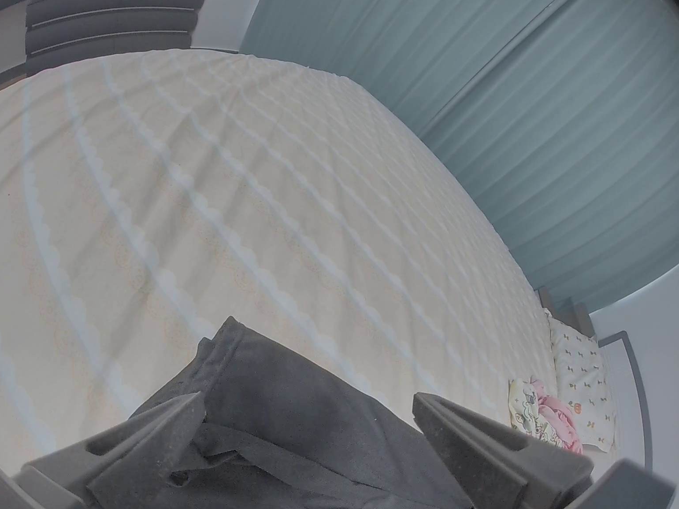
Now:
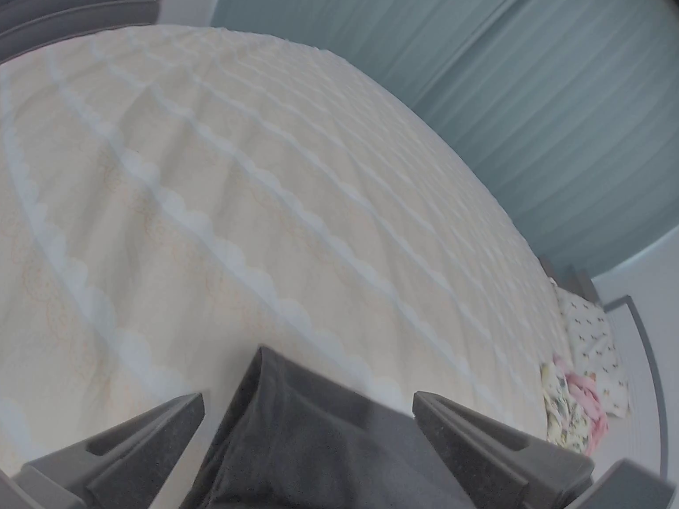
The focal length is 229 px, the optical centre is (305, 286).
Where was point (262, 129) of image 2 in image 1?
[268, 155]
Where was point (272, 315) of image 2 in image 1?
[251, 276]
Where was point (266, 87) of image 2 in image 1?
[278, 118]
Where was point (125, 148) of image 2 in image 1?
[171, 161]
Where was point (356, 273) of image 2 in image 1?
[317, 262]
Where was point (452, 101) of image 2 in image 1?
[461, 130]
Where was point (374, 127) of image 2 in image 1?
[369, 154]
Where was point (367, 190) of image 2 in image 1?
[343, 206]
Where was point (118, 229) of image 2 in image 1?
[165, 212]
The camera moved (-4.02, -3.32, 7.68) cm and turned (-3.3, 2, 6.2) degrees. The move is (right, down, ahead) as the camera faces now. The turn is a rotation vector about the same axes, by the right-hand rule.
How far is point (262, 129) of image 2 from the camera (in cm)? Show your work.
Same point in image 1: (268, 155)
Lens distortion: too large to triangulate
Depth by eye ≈ 21.3 cm
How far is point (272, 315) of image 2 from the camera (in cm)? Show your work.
Same point in image 1: (251, 276)
Lens distortion: small
Corrected for the turn = (251, 276) rotated by (3.3, -2, -6.2) degrees = (241, 269)
Parallax in y = 269 - 315 = -46 px
Pixels from centre = 269 - 286 = -17 px
Depth = (focal length · move down - pixels from centre · move ahead) / parallax = (229 · (-3.32) - (-17) · 7.68) / (-46) = (-760.28 - (-130.56)) / (-46) = -629.72 / (-46) = 13.7 cm
